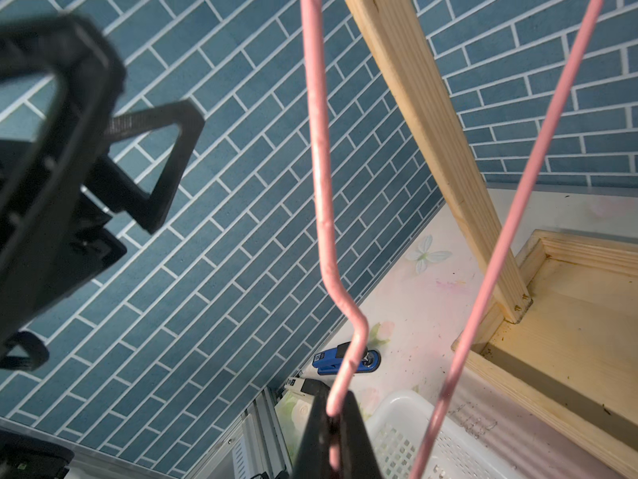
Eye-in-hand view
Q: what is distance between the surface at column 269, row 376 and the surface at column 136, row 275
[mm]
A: roughly 375mm
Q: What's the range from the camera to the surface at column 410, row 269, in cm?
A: roughly 63.0cm
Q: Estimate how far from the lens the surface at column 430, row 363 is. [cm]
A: roughly 45.2cm
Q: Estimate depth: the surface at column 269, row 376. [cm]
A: roughly 67.7cm
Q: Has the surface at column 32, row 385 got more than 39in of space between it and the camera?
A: no
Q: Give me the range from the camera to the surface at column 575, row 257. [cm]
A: roughly 39.8cm
